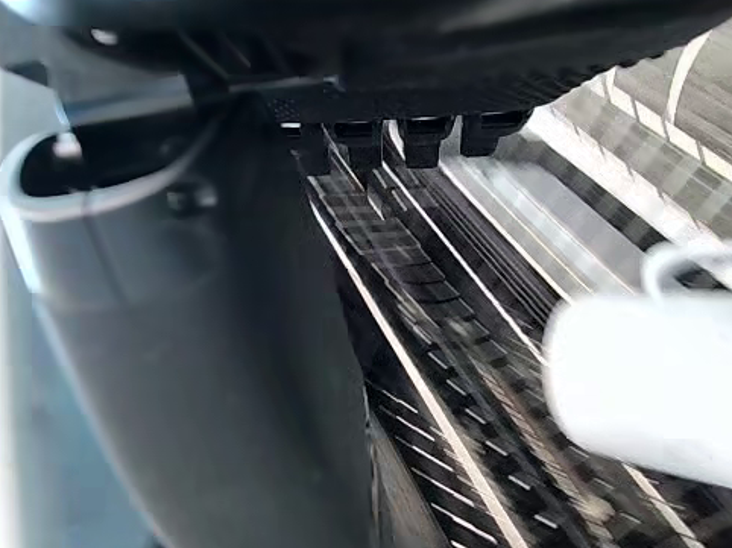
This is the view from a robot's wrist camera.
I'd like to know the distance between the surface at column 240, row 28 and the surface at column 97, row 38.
About 1.4 centimetres apart.
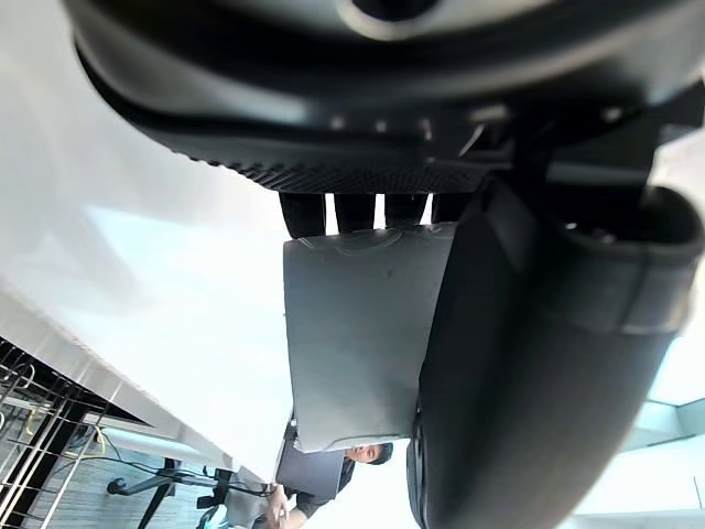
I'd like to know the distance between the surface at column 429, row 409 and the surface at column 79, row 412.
About 66.3 centimetres apart.
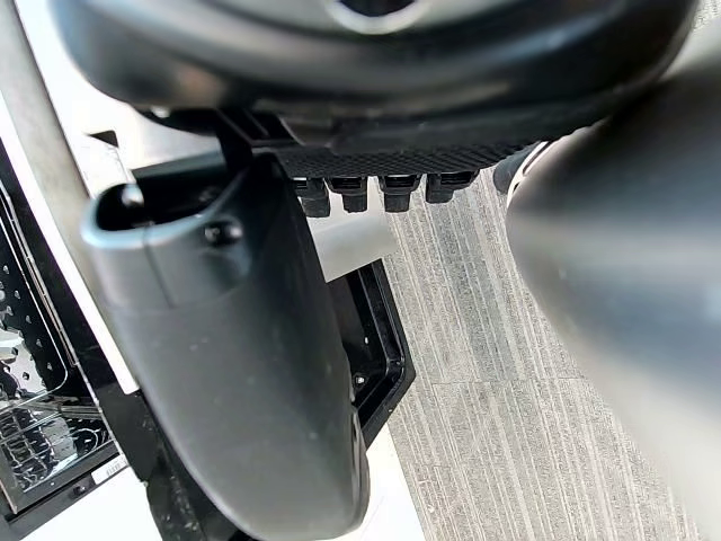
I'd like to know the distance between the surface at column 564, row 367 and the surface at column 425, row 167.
About 65.5 centimetres apart.
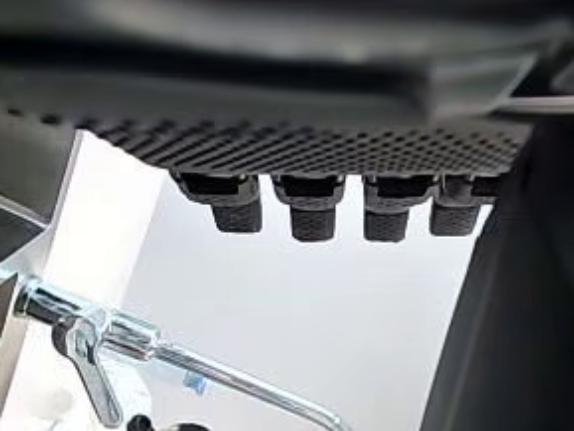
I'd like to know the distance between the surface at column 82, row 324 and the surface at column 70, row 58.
About 54.8 centimetres apart.
